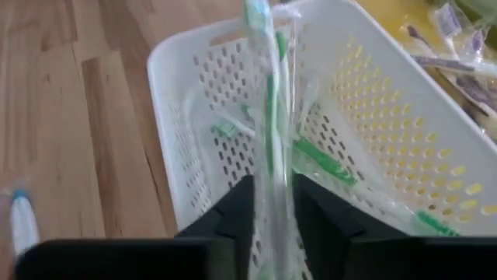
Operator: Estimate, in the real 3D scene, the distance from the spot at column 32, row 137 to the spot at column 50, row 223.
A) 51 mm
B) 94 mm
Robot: B) 94 mm
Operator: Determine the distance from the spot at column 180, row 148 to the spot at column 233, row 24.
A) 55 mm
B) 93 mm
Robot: B) 93 mm
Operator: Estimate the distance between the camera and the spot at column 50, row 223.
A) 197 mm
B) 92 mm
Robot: A) 197 mm
